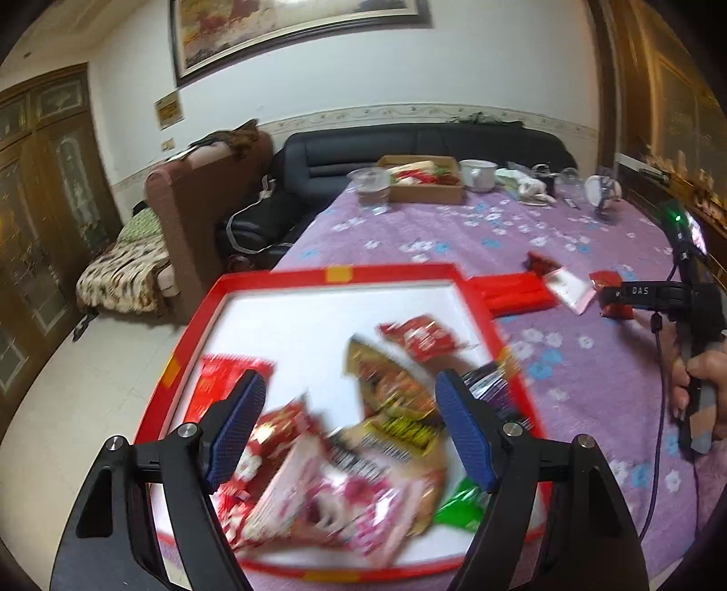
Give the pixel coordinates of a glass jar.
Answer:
(372,187)

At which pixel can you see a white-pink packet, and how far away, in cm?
[568,286], 25.6 cm

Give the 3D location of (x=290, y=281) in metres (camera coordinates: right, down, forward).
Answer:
(-0.063, -0.018, 0.294)

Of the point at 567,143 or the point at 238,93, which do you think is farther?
the point at 238,93

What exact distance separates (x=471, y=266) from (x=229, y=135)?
1.453m

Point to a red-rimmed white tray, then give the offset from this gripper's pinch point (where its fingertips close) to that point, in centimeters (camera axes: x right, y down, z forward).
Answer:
(385, 272), offset (3.8, -6.1, 15.8)

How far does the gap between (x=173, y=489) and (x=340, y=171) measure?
1.620 m

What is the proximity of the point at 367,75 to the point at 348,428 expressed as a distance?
1888 mm

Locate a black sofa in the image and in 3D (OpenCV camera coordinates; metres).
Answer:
[364,150], at (0.085, -0.828, 1.417)

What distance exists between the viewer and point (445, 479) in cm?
13.3

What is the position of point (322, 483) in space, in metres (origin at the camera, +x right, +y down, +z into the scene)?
(-0.014, 0.096, 0.123)

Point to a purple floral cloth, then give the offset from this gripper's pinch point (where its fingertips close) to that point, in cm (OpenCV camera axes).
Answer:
(453, 227), offset (16.4, -14.5, 28.0)

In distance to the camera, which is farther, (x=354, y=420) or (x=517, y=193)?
(x=517, y=193)

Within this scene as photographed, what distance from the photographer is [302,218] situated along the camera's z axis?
1475mm

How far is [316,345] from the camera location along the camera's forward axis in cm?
23.5

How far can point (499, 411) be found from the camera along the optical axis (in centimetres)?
14.8

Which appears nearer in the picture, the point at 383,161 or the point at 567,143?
the point at 383,161

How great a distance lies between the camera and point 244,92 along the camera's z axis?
1.486m

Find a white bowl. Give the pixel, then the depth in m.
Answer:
(477, 175), 0.517 m

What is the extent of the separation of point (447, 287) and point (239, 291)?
230mm

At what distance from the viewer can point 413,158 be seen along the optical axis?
28.20 inches

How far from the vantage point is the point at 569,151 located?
1.266 meters

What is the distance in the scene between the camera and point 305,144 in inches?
58.69
